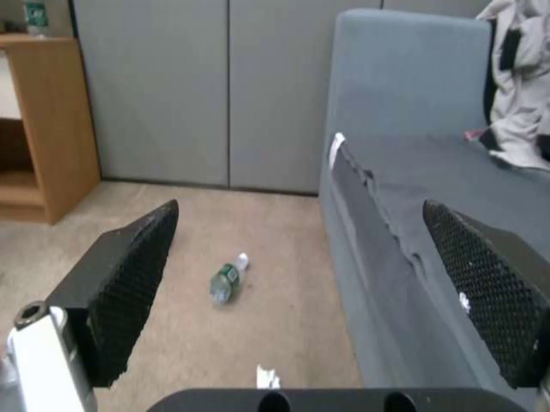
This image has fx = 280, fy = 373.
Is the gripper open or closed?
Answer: It is open.
Which object lies further away from the lens, the spot at x=391, y=80 or the spot at x=132, y=211? Reply in plain English.
Answer: The spot at x=132, y=211 is the farther one.
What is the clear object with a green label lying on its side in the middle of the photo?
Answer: It is a plastic bottle.
Relative to the camera, is the spot at x=207, y=190 nearer than the spot at x=38, y=227?
Answer: Nope
Estimate the camera's range to the spot at x=16, y=179. No need to be exact. Reply in plain English.
Answer: 104cm.
I need to know which is nearer the camera, the spot at x=69, y=219 or the small crushed plastic bottle at pixel x=228, y=279. Reply in plain English.
Answer: The small crushed plastic bottle at pixel x=228, y=279, I think.
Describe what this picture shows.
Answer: A gripper faces a room with a plastic bottle on a beige carpet, a blue-grey sofa with clothing on it at the right, and a wooden cabinet at the left.
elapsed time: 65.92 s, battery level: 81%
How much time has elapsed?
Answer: The elapsed time is 65.92 s.
